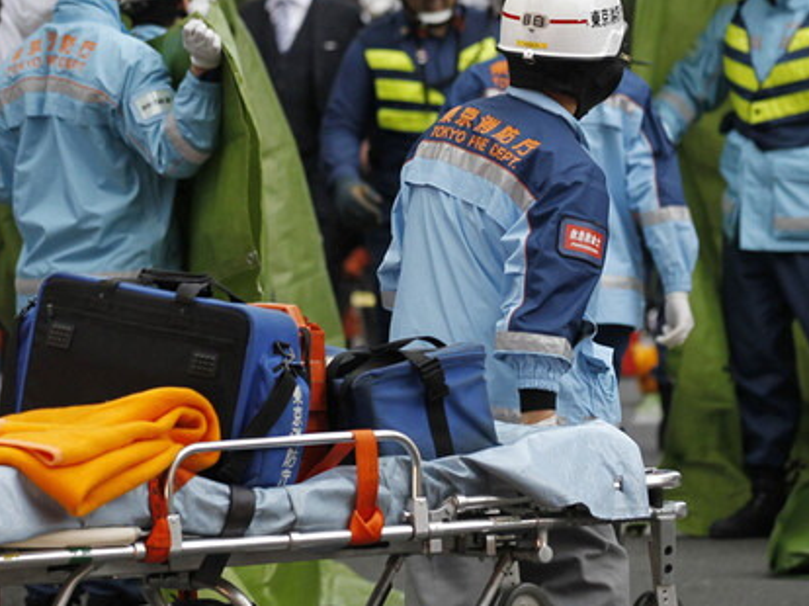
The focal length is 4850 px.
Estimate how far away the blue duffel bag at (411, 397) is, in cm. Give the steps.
Opposite edges: (327, 397), (489, 398)
True size ≈ 35.4 cm
Apparent size = √((489 - 327)² + (398 - 397)²) = 162 px
Distance = focal length × true size / apparent size = 4850 × 35.4 / 162 = 1059.8 cm
